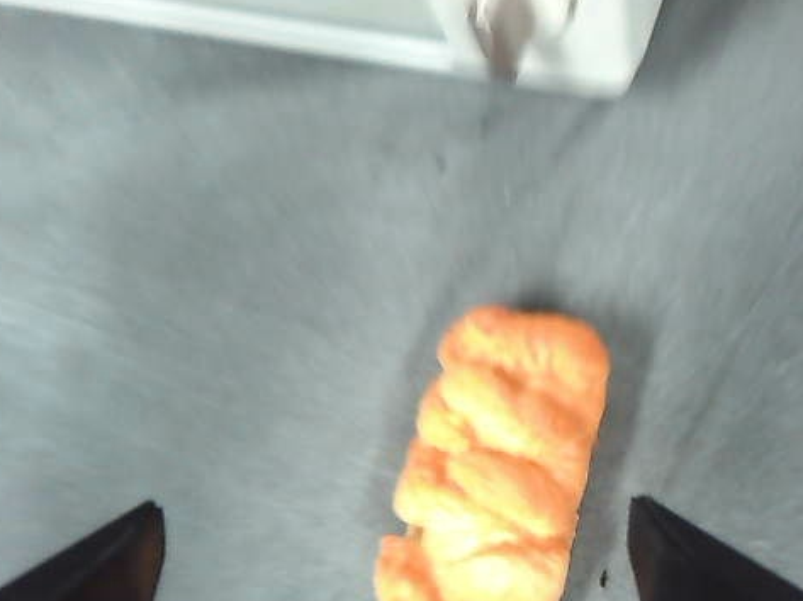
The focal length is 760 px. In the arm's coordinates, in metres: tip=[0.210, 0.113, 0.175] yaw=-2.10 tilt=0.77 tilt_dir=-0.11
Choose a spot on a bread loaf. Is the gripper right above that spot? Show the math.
Bread loaf: at (496, 476)
Spot straight below the gripper: (532, 555)
Error right in the image ≈ -0.010 m
Error up in the image ≈ 0.022 m
Image right, in the arm's axes = (cos(yaw), sin(yaw)) = (cos(-2.10), sin(-2.10)) = (-0.505, -0.863)
Image up, in the arm's axes = (-sin(yaw), cos(yaw)) = (0.863, -0.505)
Move = error right × image right + error up × image up = -0.010 × (-0.505, -0.863) + 0.022 × (0.863, -0.505) = (0.024, -0.002) m
Goal = tip + move = (0.210, 0.113) + (0.024, -0.002) = (0.234, 0.111) m
Length of the move = √(0.024² + (-0.002)²) = 0.024 m
Lined up (within 0.02 m)? 0.024 ≥ 0.02, so no
